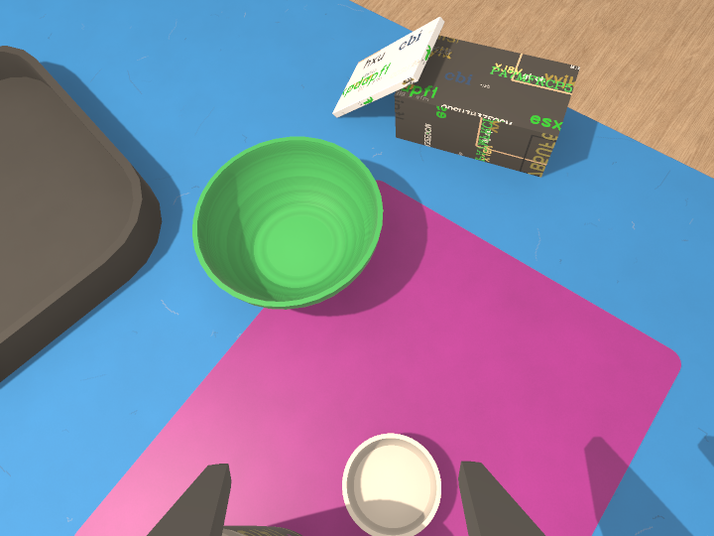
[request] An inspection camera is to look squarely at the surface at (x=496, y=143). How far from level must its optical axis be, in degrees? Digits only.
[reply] 0
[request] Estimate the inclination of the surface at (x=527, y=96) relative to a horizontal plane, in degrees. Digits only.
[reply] 0
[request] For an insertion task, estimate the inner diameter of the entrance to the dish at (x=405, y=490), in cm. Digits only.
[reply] 4.8
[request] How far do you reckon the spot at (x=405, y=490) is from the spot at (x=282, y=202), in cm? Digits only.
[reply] 20.0
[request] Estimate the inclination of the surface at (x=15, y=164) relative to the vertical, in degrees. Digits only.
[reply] 90
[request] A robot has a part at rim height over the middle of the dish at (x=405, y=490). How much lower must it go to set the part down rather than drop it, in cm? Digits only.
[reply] 1.1
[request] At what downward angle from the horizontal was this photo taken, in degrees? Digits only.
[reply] 66
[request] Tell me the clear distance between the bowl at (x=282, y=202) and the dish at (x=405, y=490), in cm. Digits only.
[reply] 8.0
